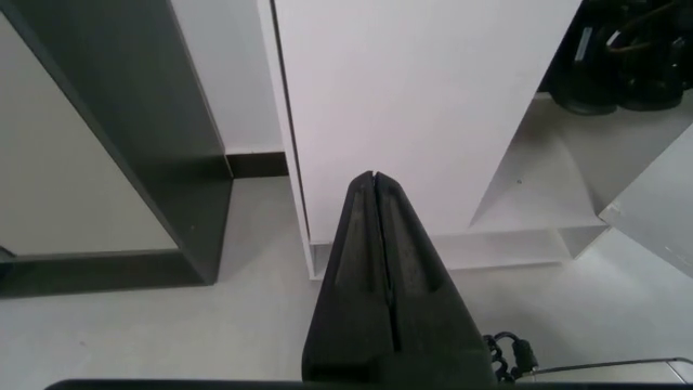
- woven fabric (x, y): Not in view
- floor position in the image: (162, 324)
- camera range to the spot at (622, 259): 66 cm
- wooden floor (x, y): No wooden floor visible
